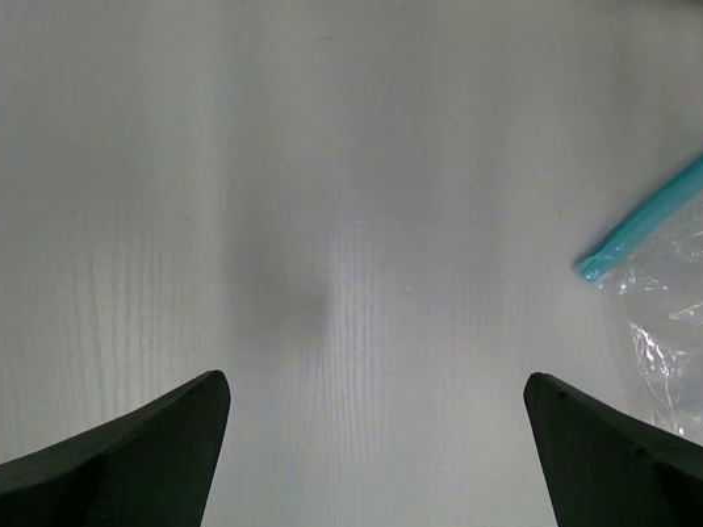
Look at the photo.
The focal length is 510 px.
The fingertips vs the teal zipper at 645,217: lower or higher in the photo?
lower
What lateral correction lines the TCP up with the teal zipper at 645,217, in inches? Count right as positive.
+6.8
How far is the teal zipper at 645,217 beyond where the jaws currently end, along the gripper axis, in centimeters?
19.0
